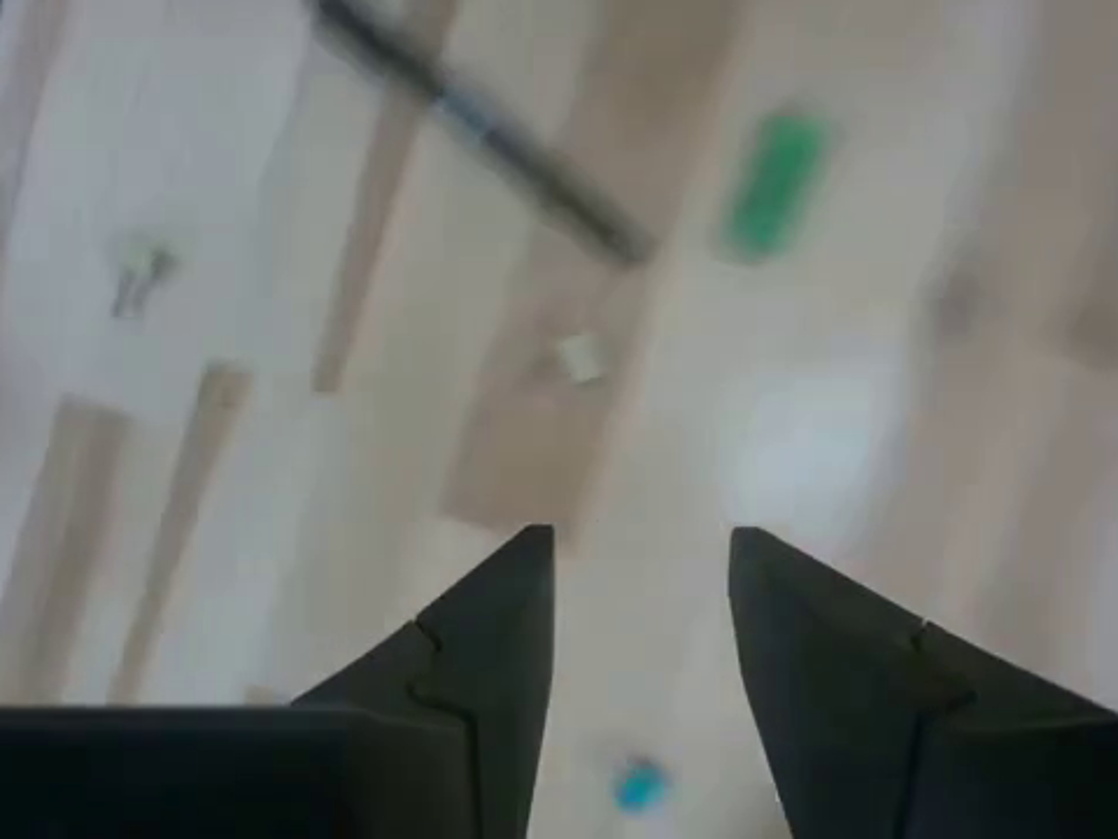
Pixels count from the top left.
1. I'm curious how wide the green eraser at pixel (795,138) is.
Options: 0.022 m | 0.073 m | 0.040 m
0.022 m
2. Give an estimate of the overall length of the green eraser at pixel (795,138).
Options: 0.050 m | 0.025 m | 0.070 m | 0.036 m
0.050 m
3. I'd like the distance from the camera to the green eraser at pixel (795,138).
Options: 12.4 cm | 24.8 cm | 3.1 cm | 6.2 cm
24.8 cm
